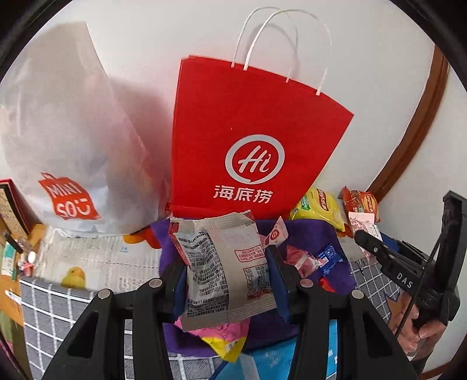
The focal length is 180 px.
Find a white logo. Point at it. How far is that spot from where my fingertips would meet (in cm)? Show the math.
Where the fingertips would meet: at (230, 249), depth ≈ 13.1 cm
White logo: at (263, 158), depth ≈ 23.9 cm
Ahead = object depth - fingertip depth = 23.9 - 13.1 = 10.8 cm
Right of the fingertips ≈ 4.6 cm
Down from the fingertips ≈ -9.5 cm
Distance = sqrt(ahead^2 + right^2 + down^2) = sqrt(10.8^2 + 4.6^2 + (-9.5)^2) = 15.1 cm
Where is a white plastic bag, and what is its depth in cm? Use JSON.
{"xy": [95, 141], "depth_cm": 13.3}
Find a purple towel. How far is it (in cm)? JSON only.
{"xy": [312, 235], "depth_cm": 35.8}
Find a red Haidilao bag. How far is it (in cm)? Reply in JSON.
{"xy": [240, 122], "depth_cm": 19.3}
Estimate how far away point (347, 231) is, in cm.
42.9
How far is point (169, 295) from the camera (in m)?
0.068
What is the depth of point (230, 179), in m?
0.263
